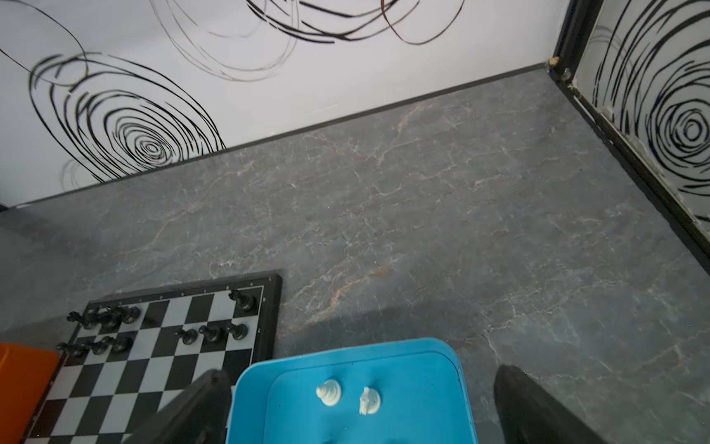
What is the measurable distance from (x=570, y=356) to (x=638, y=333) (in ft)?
0.19

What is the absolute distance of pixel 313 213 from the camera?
0.39m

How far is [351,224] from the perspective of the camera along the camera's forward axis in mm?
360

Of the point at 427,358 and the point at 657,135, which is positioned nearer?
the point at 427,358

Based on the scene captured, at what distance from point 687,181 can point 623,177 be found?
0.08 m

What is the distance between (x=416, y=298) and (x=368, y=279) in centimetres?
5.7

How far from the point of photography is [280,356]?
0.959 ft

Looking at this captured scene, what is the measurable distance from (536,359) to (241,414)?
0.823 feet

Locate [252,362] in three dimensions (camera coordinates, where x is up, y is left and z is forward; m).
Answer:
(-0.132, 0.103, 0.280)

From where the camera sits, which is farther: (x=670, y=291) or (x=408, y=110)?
(x=408, y=110)

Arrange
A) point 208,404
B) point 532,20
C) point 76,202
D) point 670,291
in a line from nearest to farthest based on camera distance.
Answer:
point 208,404 → point 670,291 → point 532,20 → point 76,202

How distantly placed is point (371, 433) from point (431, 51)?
1.570ft

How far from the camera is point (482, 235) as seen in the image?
1.003 ft

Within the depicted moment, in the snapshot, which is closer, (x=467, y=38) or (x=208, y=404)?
(x=208, y=404)

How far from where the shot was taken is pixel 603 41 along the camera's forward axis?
0.38 metres

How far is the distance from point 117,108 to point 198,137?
0.13m

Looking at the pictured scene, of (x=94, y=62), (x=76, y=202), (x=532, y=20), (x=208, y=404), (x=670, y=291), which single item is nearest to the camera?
(x=208, y=404)

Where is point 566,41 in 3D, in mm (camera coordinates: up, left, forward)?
(255, -320, 413)

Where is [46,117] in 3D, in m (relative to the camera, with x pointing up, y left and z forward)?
(0.177, 0.557, 0.515)

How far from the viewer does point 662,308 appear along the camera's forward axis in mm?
229

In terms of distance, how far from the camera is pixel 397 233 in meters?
0.34

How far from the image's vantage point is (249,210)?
0.42 m

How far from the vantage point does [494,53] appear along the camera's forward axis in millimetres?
441
